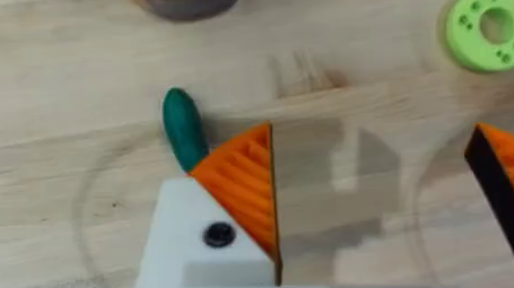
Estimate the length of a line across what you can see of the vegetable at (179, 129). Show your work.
True size ≈ 3.5 cm
Endpoints: (166, 133), (202, 123)
Size in pixels = √((202 - 166)² + (133 - 123)²) = 37 px
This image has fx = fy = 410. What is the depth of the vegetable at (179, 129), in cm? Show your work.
Depth = focal length · true size / size in pixels = 410 · 3.5 / 37 = 38.8 cm
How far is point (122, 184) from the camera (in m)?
0.407
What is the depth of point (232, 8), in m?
0.450
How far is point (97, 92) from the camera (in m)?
0.423
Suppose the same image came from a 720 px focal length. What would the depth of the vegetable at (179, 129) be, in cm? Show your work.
Depth = focal length · true size / size in pixels = 720 · 3.5 / 37 = 68.1 cm
